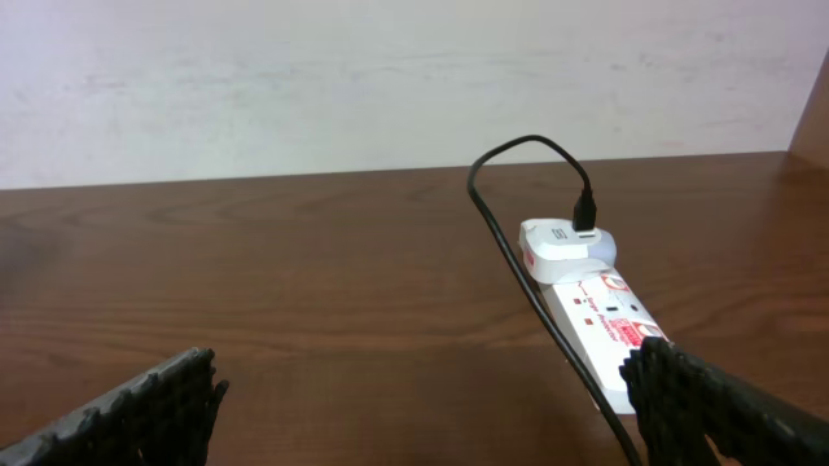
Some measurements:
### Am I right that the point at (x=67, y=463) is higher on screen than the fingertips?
No

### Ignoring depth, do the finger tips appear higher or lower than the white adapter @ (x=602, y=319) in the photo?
Lower

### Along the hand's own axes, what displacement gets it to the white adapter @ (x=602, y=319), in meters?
Right 0.138 meters, down 0.112 meters, forward 0.178 meters

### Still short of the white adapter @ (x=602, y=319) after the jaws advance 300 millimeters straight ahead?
No

